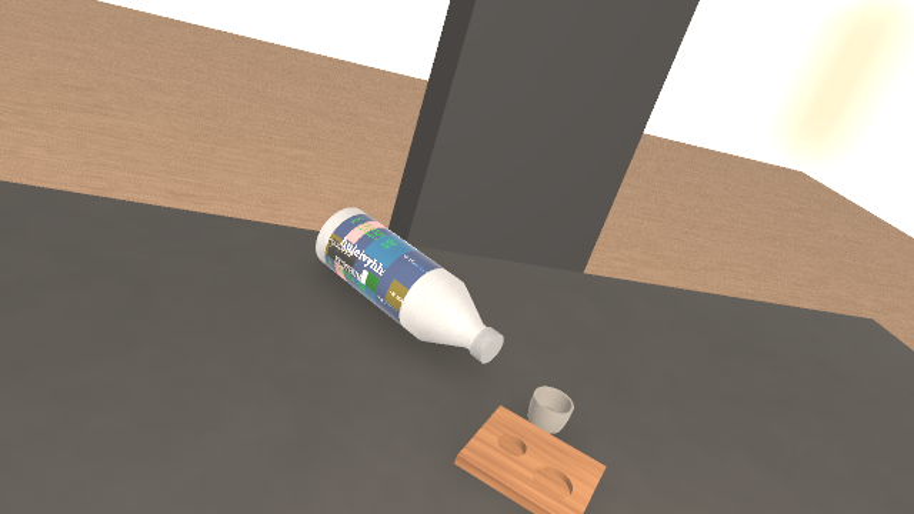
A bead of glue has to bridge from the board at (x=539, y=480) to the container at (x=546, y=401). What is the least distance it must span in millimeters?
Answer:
8
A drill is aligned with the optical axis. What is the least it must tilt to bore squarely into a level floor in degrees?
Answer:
65
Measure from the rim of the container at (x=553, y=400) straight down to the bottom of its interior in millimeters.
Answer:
18
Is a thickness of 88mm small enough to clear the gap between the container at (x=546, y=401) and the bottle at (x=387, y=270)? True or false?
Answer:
False
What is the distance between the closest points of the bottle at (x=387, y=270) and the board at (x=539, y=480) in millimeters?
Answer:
43
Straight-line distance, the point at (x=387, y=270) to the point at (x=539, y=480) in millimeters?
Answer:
230
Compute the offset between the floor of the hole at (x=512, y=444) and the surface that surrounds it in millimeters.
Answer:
7
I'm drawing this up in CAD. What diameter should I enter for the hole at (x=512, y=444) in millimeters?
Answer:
23
